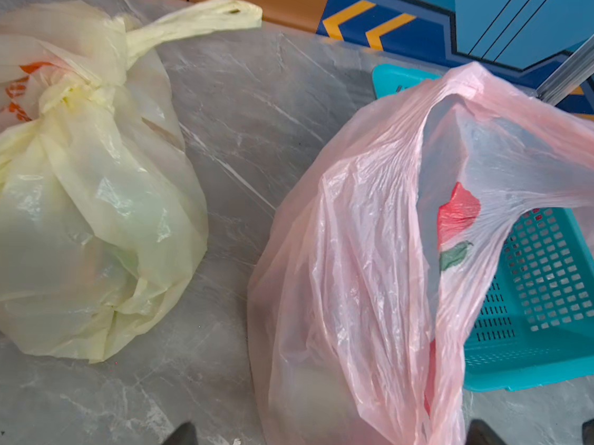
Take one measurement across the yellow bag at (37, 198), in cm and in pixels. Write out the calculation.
True size ~ 22.0 cm
Endpoints: (5, 333), (85, 3)
Size in the image = sqrt((85 - 5)**2 + (333 - 3)**2) = 340 px
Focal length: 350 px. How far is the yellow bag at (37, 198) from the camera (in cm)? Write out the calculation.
Distance from the camera = focal length * true size / size in the image = 350 * 22.0 / 340 = 22.6 cm
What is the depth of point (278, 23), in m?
0.577
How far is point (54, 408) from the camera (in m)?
0.263
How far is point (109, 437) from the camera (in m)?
0.269
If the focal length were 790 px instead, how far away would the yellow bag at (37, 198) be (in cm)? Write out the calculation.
Distance from the camera = focal length * true size / size in the image = 790 * 22.0 / 340 = 51.1 cm
